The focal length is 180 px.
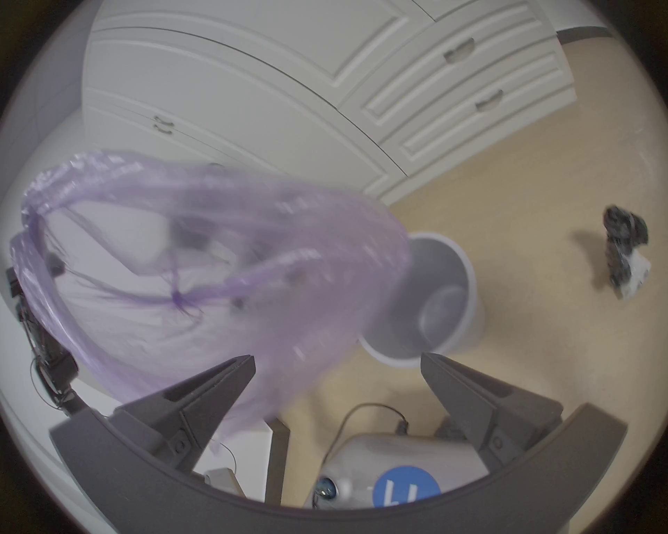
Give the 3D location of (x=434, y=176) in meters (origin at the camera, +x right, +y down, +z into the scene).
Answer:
(0.401, -0.361, 0.615)

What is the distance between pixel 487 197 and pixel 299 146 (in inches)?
25.57

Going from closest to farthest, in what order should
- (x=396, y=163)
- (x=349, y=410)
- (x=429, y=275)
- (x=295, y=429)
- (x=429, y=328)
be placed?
(x=429, y=275) < (x=429, y=328) < (x=349, y=410) < (x=396, y=163) < (x=295, y=429)

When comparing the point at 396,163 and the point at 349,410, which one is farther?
the point at 396,163

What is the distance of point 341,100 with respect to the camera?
42.3 centimetres

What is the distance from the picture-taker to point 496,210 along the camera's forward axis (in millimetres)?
385

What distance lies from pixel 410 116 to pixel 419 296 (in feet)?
1.782

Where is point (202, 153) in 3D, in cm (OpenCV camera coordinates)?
(-57.0, -49.3, 58.9)

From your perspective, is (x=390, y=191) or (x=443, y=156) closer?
(x=443, y=156)

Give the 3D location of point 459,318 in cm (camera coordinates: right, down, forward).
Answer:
(30.7, 12.6, 38.0)

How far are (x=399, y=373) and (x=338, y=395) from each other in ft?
0.910

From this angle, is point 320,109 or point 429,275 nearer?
point 429,275

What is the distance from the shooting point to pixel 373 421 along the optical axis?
0.433 m

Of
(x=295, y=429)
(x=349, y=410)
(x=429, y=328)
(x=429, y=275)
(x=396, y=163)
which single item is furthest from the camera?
(x=295, y=429)

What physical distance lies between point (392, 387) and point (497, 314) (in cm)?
33.8

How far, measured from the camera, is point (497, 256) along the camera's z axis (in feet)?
1.167

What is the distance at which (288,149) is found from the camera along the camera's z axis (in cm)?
59.0

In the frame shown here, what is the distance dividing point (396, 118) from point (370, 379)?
2.728ft

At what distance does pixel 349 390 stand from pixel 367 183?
31.19 inches

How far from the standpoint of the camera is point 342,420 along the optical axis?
515mm

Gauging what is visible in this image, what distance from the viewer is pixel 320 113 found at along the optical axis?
464 mm

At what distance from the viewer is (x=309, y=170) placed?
2.194 ft

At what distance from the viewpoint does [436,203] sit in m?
0.579
